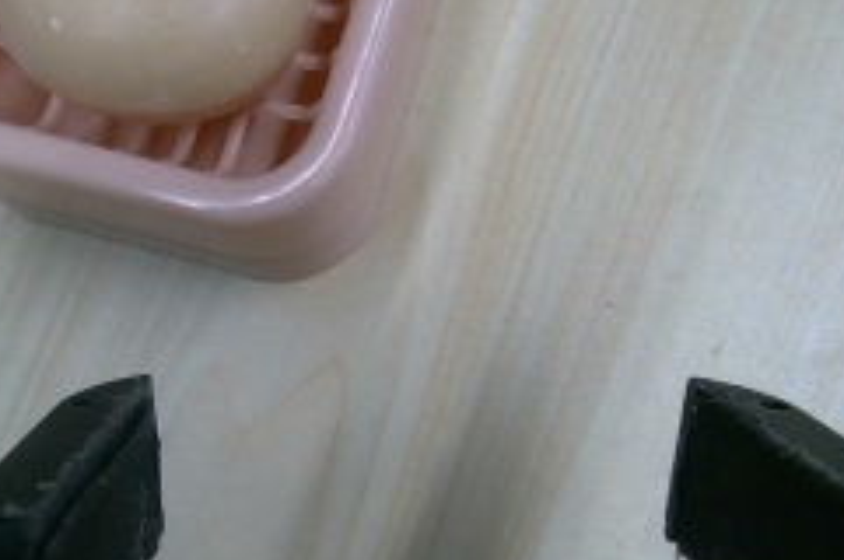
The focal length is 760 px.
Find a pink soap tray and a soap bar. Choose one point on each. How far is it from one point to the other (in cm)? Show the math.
Pink soap tray: pixel (243, 190), depth ≈ 11.9 cm
Soap bar: pixel (155, 36), depth ≈ 11.4 cm
Offset in the image plane ≈ 2.6 cm
Depth offset = 11.9 - 11.4 = 0.5 cm
Total distance = sqrt(offset in the image plane^2 + depth offset^2) = sqrt(2.6^2 + 0.5^2) = 2.6 cm
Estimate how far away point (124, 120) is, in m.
0.125
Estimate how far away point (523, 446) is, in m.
0.144
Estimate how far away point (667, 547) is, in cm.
14.0
